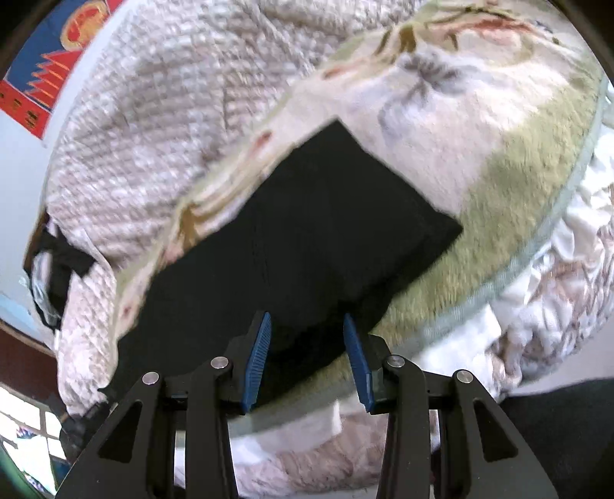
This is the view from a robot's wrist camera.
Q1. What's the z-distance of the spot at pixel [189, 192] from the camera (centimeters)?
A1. About 46.3 cm.

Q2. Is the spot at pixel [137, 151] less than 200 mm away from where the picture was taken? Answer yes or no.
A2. No.

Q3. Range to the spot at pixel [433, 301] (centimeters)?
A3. About 11.8 cm.

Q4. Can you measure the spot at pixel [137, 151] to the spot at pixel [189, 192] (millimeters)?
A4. About 194 mm.

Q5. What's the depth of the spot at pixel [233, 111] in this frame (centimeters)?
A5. About 42.3 cm.

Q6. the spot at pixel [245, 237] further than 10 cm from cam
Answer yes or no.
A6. Yes.

